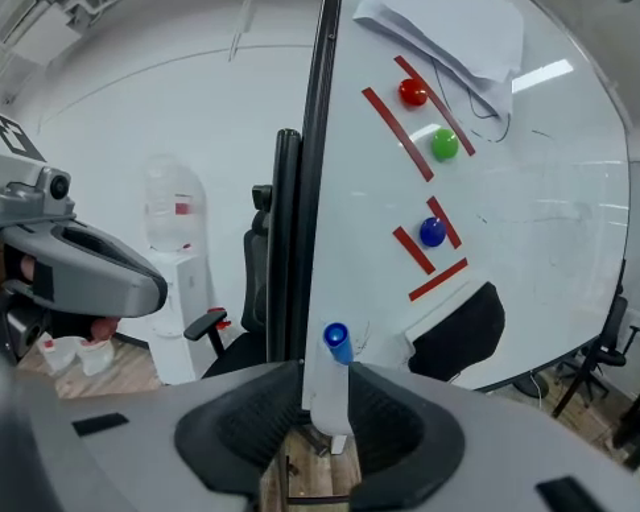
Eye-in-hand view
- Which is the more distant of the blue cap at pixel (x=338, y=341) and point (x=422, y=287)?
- Point (x=422, y=287).
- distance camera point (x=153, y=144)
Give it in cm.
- 98.4 cm.
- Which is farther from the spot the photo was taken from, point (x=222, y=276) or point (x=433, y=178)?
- Point (x=222, y=276).
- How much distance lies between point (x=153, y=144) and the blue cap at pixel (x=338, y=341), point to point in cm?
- 160.2 cm.
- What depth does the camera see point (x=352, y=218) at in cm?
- 17.7 cm.
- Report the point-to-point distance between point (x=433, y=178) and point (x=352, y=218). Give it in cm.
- 9.3 cm.
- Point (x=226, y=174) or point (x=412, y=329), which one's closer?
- Point (x=412, y=329).
